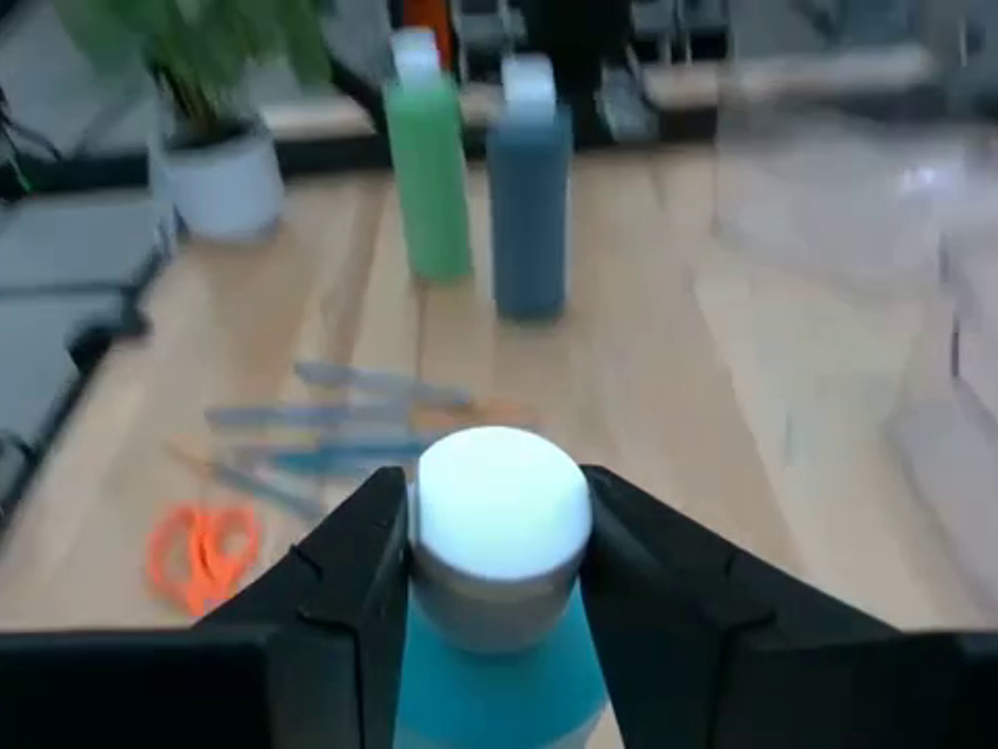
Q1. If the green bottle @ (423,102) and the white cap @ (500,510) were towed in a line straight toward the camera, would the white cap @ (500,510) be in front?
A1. Yes

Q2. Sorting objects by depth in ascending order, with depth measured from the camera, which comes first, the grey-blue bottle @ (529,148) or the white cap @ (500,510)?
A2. The white cap

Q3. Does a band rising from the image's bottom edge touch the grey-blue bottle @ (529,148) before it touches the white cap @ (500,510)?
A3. No

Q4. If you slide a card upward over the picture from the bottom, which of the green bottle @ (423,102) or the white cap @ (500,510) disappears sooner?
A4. The white cap

